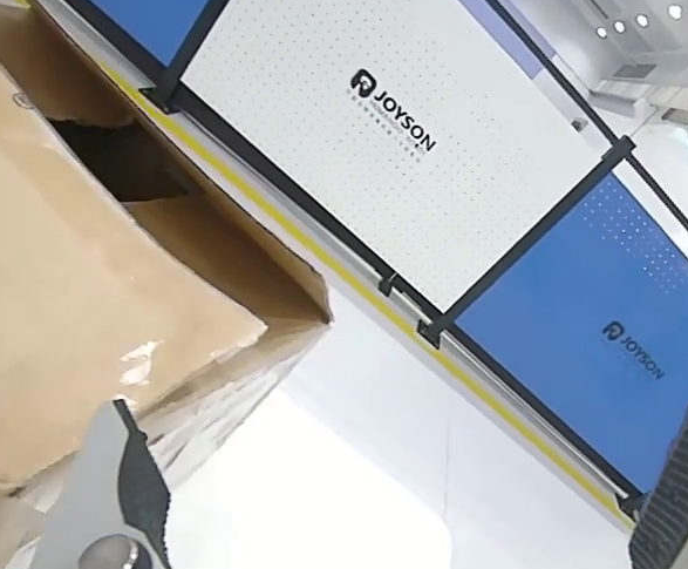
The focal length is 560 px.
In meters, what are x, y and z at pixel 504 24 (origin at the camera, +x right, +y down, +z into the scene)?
(0.587, -0.963, 2.150)

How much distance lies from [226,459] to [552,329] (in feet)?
7.451

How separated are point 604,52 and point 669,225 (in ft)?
17.392

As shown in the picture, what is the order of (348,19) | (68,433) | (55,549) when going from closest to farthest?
(55,549) → (68,433) → (348,19)

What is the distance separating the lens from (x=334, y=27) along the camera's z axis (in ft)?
7.483

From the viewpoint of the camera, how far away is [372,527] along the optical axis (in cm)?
50.5

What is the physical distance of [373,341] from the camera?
6.968 ft

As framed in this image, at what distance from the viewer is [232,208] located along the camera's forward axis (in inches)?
15.23

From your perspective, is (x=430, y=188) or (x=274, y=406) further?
(x=430, y=188)

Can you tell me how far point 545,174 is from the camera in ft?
7.531

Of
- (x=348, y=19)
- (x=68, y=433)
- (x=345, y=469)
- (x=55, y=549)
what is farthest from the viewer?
(x=348, y=19)

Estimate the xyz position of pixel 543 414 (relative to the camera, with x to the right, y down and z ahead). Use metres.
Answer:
(0.943, 0.670, 2.618)

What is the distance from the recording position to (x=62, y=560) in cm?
9.0

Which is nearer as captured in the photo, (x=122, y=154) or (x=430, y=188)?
(x=122, y=154)

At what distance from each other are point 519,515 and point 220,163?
1759 mm

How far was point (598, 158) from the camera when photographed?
2.230m

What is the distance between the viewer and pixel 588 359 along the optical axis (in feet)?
8.169

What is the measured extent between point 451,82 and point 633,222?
0.942 m

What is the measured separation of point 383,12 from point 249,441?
6.845 ft

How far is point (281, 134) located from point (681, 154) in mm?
5445

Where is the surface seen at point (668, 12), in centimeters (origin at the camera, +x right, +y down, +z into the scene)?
(372.2, -317.2, 631.1)

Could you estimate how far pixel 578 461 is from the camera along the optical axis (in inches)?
101.38

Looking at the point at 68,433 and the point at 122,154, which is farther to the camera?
the point at 122,154
